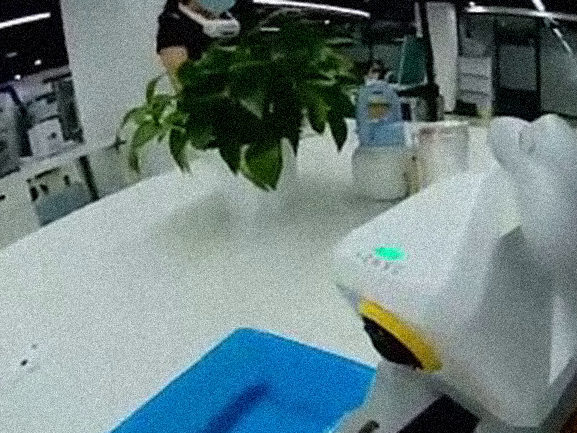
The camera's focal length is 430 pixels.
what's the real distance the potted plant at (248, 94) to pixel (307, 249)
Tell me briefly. Roughly 0.229 meters.
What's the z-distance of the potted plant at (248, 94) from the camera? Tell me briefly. Roughly 0.574 meters from the viewpoint.
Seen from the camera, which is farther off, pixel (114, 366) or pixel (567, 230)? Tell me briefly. pixel (114, 366)
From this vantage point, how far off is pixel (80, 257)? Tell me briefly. Around 0.689 meters.
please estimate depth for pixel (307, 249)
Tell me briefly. That's 0.581 meters.
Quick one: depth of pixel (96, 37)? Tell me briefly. Roughly 2.942 meters from the viewpoint.
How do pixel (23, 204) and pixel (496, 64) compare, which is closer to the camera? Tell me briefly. Closer: pixel (23, 204)
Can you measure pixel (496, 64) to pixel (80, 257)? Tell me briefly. Around 6.129 meters, point to point.
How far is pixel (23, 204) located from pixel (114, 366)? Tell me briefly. The distance is about 2.392 meters.
